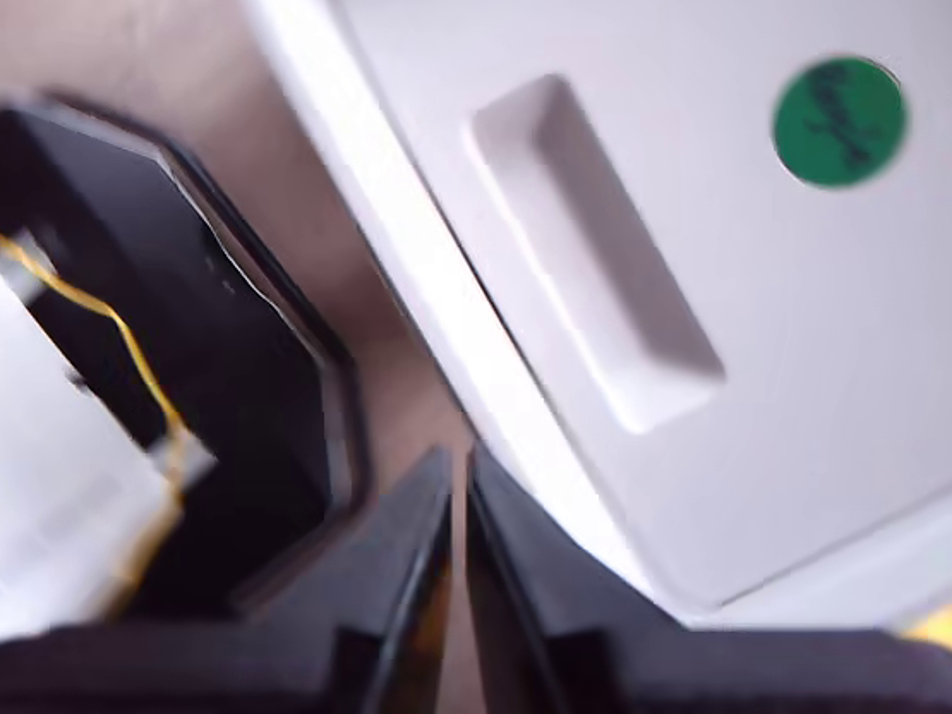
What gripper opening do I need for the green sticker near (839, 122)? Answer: approximately 35 millimetres
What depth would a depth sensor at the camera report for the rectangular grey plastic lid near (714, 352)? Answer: approximately 218 millimetres
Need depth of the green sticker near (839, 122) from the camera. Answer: approximately 212 millimetres
